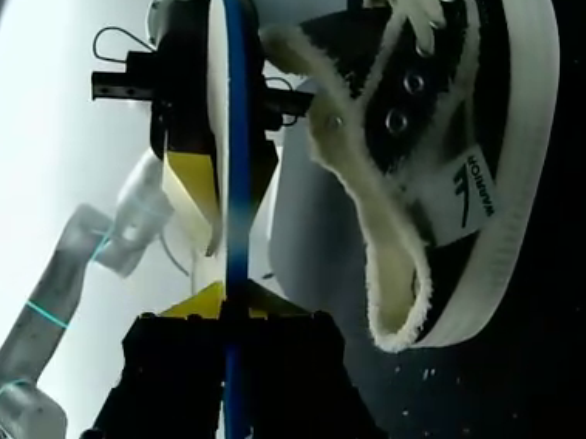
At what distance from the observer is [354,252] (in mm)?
334

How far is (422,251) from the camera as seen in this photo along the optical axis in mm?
130

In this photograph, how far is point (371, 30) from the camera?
0.114 meters

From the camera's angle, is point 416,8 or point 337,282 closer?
point 416,8

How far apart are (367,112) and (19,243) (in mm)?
2076

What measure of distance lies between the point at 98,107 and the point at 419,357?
1.704 m

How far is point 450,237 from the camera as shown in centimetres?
12.9

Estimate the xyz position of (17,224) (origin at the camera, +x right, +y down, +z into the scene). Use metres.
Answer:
(-1.559, 0.102, 1.394)

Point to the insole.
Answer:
(228, 189)

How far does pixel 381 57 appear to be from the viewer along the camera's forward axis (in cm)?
10.8

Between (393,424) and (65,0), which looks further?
(65,0)

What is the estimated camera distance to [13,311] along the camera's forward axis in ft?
4.918

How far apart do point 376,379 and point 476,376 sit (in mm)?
117

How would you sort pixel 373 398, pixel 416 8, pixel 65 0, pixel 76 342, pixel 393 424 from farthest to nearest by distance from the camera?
pixel 76 342 > pixel 65 0 > pixel 373 398 > pixel 393 424 > pixel 416 8

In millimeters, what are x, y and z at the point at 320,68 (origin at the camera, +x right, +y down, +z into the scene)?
(11, -53, 108)

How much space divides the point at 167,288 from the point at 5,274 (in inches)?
44.69

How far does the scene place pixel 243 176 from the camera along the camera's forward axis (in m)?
0.090

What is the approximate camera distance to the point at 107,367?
1.594m

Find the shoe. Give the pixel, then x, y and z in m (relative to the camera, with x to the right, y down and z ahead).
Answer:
(444, 125), at (0.062, -0.034, 0.116)
